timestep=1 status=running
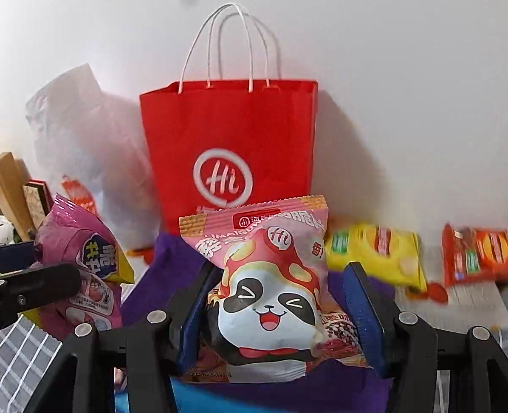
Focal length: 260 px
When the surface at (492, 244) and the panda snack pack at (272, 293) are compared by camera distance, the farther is the surface at (492, 244).
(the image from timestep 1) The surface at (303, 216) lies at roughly 4 in from the camera.
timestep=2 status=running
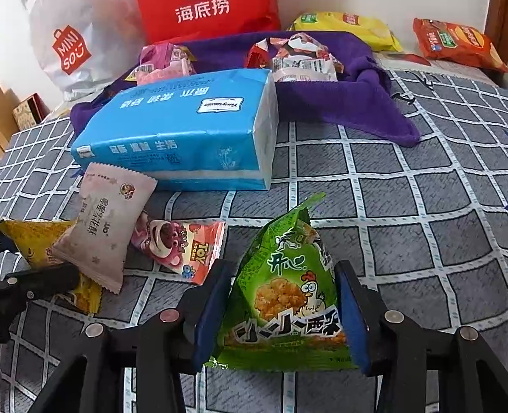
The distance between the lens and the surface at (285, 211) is 6 in.
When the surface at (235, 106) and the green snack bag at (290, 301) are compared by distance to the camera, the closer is the green snack bag at (290, 301).
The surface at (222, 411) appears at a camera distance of 4 in.
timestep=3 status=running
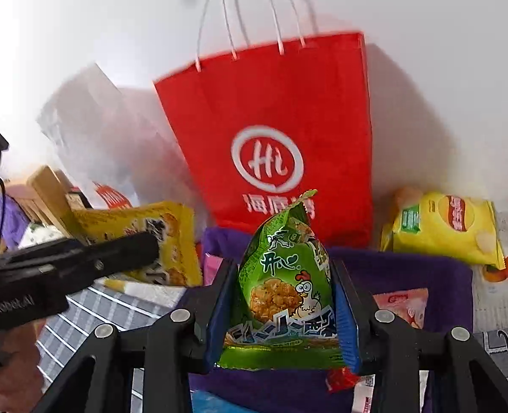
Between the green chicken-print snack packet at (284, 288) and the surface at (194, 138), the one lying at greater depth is the surface at (194, 138).
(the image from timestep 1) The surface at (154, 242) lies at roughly 18 in from the camera.
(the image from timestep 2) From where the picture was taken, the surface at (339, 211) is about 6 in away.
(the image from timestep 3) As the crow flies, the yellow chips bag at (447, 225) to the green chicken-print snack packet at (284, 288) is 12 in.
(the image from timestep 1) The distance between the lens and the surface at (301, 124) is 11 in.
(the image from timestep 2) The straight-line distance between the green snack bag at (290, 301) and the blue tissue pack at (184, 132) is 4 in.
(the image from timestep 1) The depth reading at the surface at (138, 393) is 2 in.
